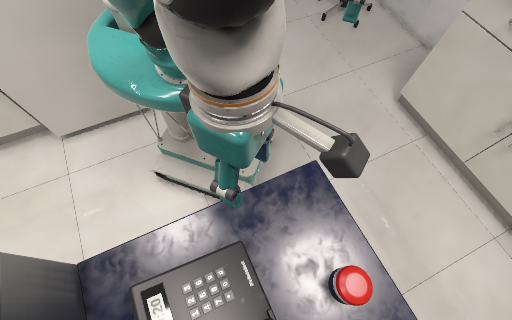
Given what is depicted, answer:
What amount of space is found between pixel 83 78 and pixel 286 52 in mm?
1318

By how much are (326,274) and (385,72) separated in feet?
5.94

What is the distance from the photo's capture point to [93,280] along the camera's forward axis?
0.49 m

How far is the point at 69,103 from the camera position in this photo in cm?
138.7

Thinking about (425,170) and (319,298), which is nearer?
(319,298)

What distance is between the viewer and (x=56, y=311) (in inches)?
15.82

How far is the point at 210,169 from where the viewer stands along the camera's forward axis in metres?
1.34

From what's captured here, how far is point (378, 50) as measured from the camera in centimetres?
199.4

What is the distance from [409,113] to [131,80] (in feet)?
5.54

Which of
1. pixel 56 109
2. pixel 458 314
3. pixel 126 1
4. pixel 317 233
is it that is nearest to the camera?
pixel 126 1

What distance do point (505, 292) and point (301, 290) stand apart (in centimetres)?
142.0

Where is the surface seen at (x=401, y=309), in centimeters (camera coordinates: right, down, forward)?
(26.3, 27.0, 47.9)

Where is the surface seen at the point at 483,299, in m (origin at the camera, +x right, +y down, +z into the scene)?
(1.079, 0.662, 1.258)

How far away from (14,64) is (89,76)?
27.4cm

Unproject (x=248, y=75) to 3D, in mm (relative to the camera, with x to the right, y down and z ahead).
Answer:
(-4, -49, 155)

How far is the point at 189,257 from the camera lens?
1.671 feet

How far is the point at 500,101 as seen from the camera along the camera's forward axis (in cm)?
118.6

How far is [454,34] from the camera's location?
4.119 feet

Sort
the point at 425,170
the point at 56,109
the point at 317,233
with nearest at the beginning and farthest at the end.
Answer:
the point at 317,233
the point at 56,109
the point at 425,170

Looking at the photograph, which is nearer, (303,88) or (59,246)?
(59,246)

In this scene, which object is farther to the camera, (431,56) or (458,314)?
(431,56)

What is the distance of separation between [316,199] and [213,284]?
266 millimetres

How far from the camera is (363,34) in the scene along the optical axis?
2070 millimetres
